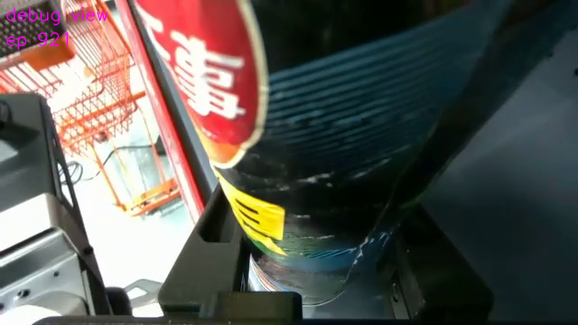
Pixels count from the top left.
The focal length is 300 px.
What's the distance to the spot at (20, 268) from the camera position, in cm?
around 32.7 centimetres
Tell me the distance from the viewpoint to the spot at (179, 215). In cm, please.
around 124.9 centimetres
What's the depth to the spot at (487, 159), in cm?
around 24.1 centimetres
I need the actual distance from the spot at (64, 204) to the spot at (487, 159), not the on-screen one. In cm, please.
around 46.7 centimetres
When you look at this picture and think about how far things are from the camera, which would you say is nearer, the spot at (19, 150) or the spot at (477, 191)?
the spot at (477, 191)
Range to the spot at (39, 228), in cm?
around 34.0 centimetres
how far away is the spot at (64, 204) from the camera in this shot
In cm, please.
around 37.0 centimetres
